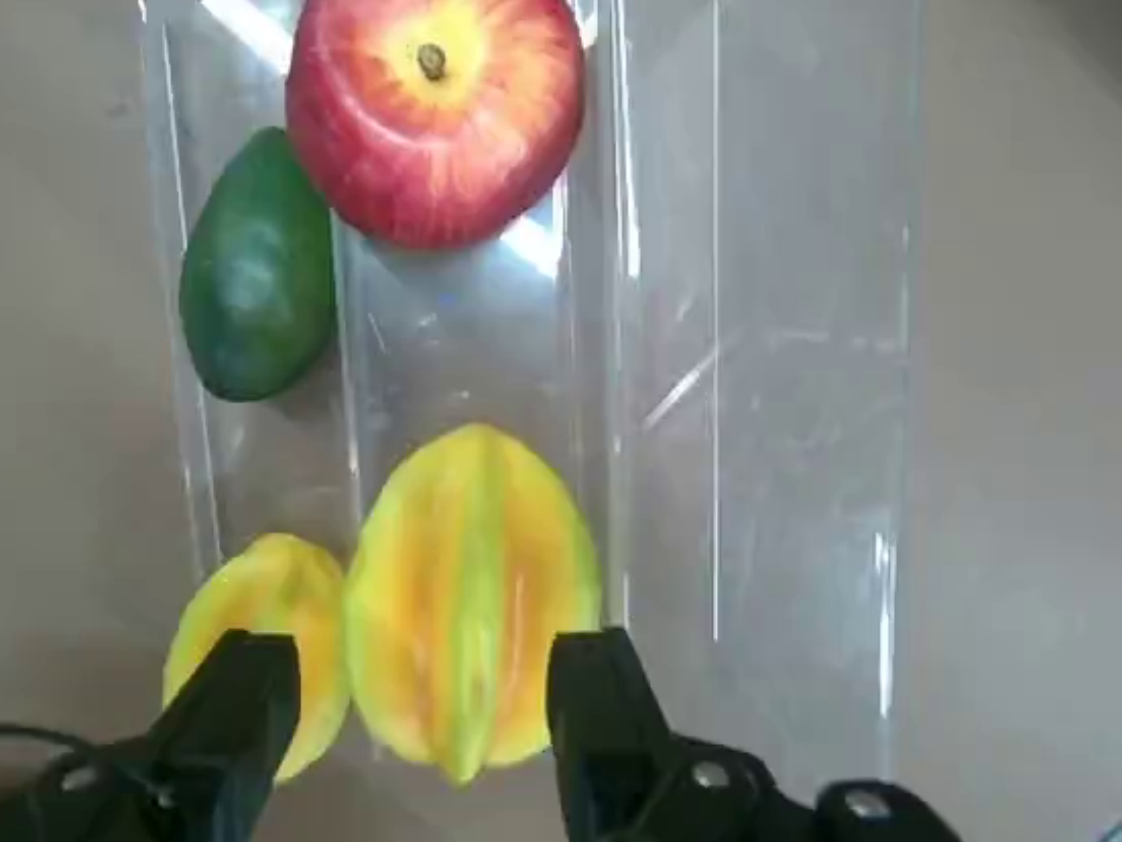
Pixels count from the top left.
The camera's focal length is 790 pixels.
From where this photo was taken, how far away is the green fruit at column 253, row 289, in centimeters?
26.4 cm
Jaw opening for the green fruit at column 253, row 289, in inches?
2.0 in
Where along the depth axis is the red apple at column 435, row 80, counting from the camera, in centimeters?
18.2 cm
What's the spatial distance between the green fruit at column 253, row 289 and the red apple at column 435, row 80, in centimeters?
11.1 cm
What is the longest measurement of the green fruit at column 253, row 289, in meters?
0.093 m
